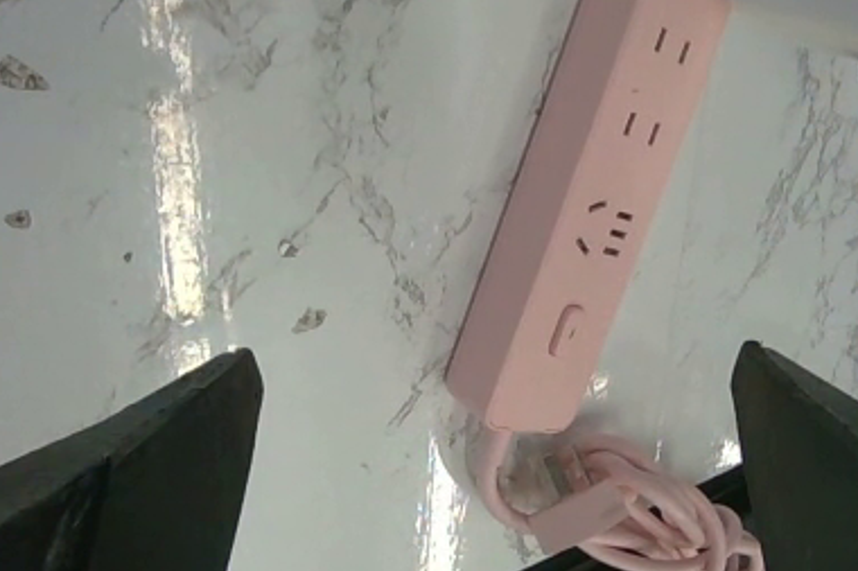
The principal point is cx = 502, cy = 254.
Assuming camera axes x right, y down, z forward, what's the position vector of the pink power strip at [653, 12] with respect to the gripper fingertips, in cm?
(4.8, -9.3, 12.4)
